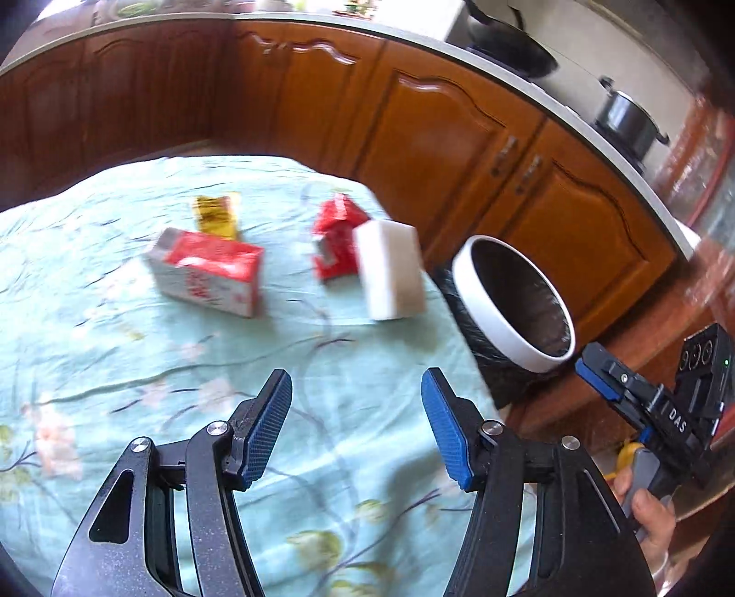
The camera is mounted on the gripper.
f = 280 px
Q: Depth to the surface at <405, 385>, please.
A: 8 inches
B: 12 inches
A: A
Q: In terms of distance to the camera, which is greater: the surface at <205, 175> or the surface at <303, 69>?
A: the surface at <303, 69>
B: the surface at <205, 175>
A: A
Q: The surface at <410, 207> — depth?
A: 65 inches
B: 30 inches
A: B
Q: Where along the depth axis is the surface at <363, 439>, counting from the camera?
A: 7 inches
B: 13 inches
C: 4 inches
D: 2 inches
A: A
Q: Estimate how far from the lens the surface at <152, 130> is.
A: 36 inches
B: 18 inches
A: A
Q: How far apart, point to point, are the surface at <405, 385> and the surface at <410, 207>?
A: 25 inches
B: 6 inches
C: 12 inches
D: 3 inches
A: A
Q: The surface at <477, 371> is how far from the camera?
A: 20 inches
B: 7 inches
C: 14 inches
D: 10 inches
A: D
